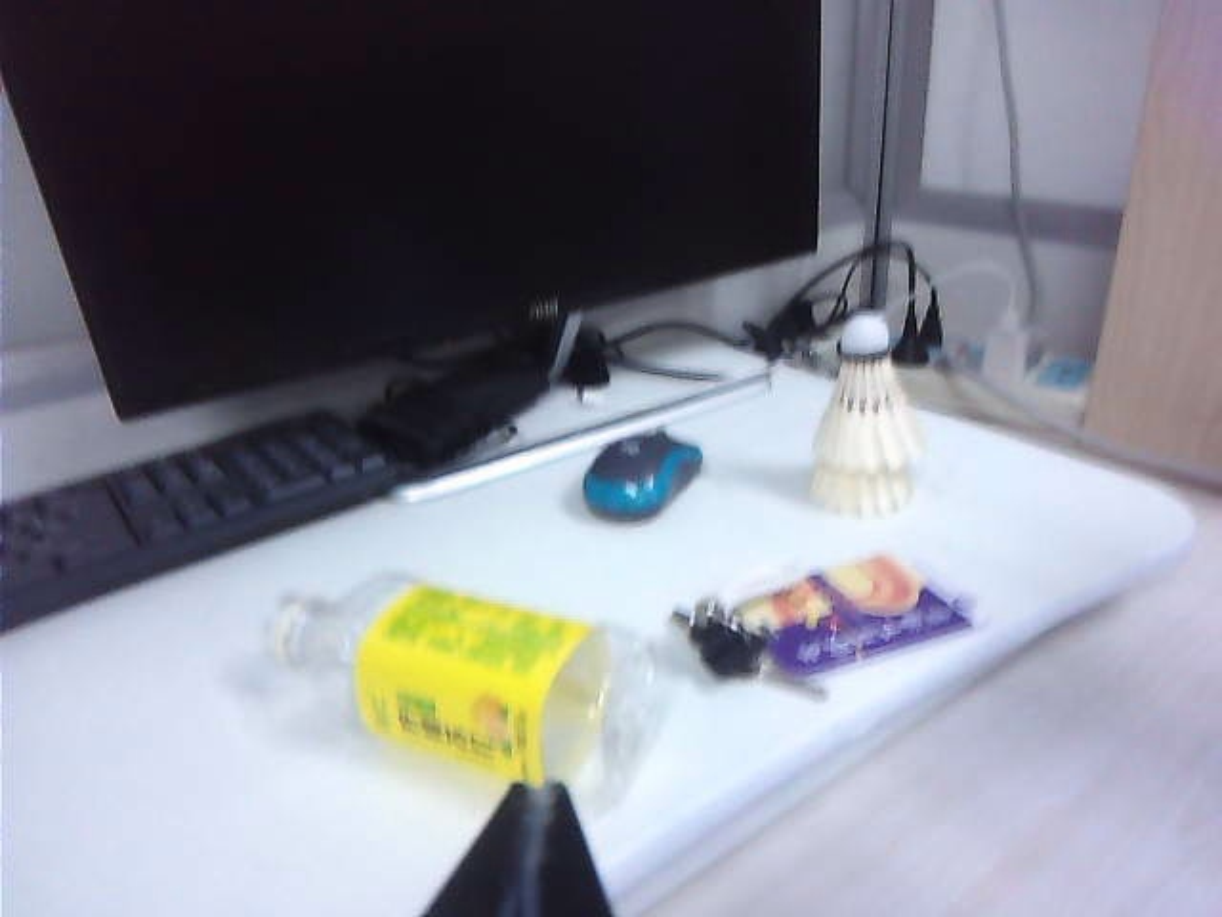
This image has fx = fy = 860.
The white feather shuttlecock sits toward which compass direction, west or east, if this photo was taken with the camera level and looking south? West.
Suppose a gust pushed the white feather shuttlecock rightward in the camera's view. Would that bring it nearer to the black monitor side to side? No.
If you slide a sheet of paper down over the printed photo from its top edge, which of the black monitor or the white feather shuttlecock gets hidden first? The black monitor.
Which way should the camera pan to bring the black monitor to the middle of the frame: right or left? Left.
